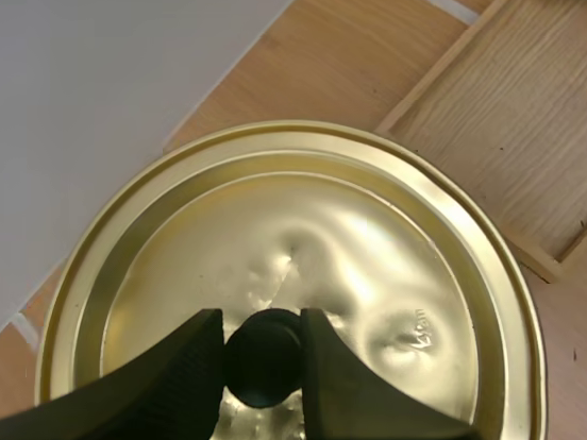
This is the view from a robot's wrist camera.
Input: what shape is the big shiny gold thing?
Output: it's round, with a raised rim.
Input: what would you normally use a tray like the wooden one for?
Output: it's normally used for holding or carrying things.
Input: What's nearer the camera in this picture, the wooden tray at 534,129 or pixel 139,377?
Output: Pixel 139,377.
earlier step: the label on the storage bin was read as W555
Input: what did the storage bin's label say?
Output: it said W555
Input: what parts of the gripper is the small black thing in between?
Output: fingers
